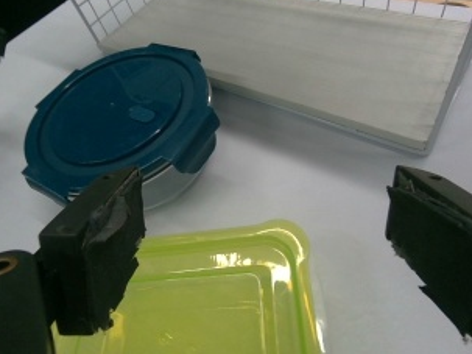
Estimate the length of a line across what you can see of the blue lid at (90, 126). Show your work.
Physical span ≈ 14.3 cm
Endpoints: (25, 141), (207, 101)
Apparent span = √((207 − 25)² + (141 − 101)²) = 186 px
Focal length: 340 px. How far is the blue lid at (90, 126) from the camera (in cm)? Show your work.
Depth = focal length × physical span / apparent span = 340 × 14.3 / 186 = 26.1 cm
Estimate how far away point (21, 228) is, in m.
0.295
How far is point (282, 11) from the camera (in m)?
0.381
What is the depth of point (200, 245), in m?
0.197
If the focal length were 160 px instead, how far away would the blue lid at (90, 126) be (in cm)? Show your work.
Depth = focal length × physical span / apparent span = 160 × 14.3 / 186 = 12.3 cm
